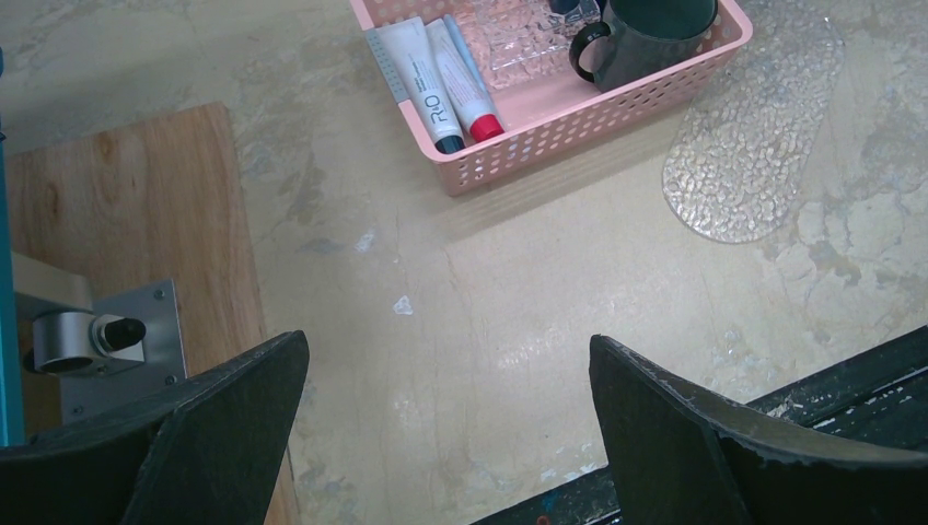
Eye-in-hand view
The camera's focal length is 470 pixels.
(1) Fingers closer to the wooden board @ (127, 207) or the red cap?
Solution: the red cap
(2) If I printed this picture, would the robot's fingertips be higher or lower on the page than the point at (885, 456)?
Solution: higher
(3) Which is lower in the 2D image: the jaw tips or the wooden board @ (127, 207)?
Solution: the jaw tips
